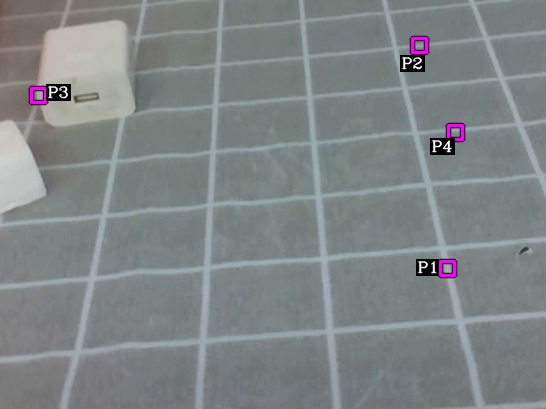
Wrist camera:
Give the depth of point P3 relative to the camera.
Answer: 473 mm.
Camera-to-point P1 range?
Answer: 379 mm.
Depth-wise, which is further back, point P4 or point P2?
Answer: Point P2.
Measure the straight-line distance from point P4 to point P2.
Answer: 88 mm.
